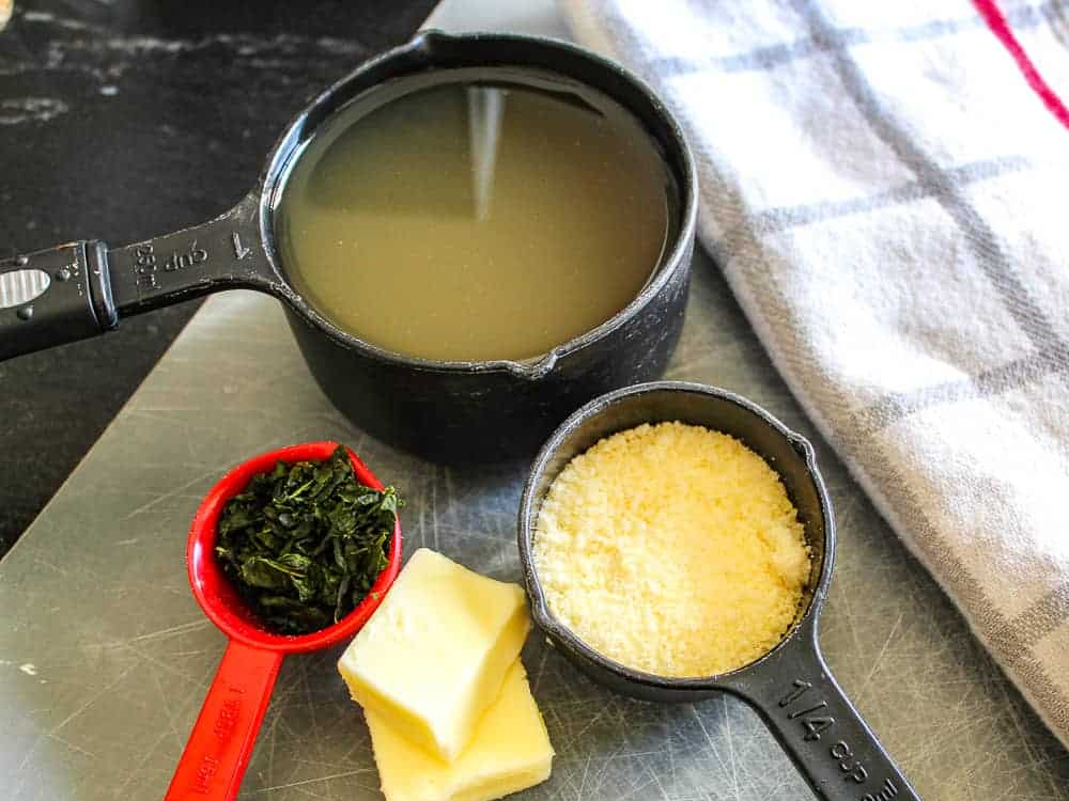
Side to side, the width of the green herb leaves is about 33mm.
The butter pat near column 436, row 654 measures 28mm across.
